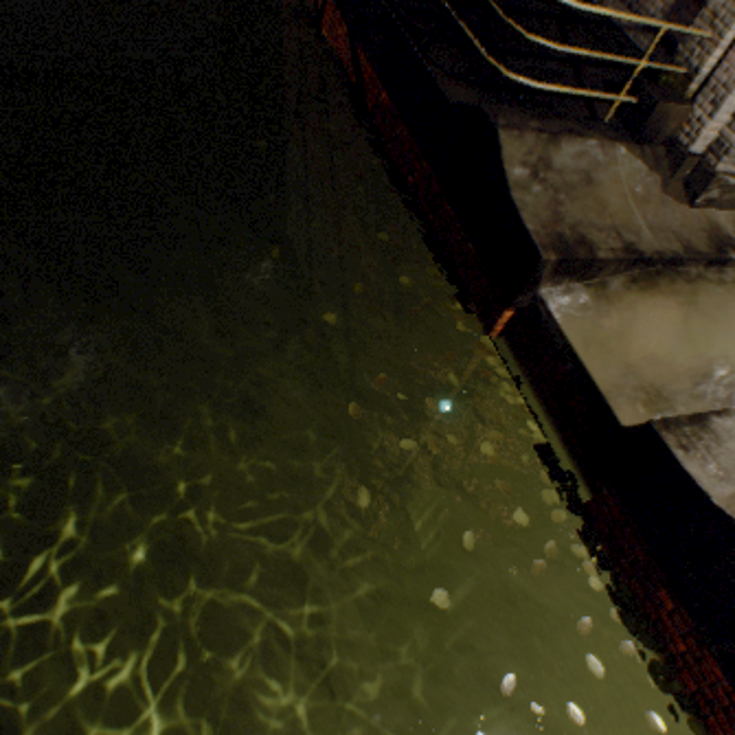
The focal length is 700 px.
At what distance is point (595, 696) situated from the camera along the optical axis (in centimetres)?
576

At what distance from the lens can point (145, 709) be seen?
7.51 meters

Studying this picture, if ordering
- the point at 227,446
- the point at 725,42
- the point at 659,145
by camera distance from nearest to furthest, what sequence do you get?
the point at 725,42
the point at 659,145
the point at 227,446

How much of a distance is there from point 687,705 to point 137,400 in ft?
24.7

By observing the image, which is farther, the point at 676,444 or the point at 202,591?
the point at 202,591

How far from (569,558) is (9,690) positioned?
5.81 m

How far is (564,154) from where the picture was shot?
655 cm

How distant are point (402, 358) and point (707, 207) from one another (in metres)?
3.66

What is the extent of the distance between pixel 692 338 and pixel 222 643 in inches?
232

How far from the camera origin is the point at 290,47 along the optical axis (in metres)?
10.8

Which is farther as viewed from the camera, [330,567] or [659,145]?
[330,567]

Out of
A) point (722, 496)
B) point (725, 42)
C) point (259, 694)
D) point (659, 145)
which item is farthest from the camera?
point (259, 694)

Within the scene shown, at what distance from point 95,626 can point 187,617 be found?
0.99 m

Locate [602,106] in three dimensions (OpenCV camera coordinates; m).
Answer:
(2.51, -2.79, 7.40)

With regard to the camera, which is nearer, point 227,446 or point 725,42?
point 725,42

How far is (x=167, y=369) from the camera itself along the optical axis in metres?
10.1

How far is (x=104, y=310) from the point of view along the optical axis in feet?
34.7

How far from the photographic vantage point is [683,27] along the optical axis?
644 centimetres

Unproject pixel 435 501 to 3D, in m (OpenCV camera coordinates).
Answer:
(0.80, 1.56, 8.22)

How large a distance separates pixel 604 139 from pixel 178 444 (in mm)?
6365

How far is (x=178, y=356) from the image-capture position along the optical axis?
10272 millimetres

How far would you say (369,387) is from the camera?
9139 mm

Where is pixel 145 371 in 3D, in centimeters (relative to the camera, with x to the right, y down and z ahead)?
(-315, 6, 1009)
